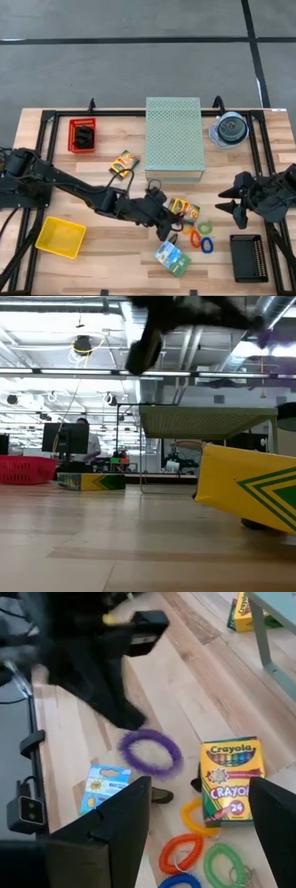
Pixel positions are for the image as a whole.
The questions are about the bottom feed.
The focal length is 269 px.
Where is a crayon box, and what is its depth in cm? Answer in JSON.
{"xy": [229, 781], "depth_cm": 30.4}
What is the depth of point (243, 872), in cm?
28.8
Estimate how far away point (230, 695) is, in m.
0.402
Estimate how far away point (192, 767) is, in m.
0.371
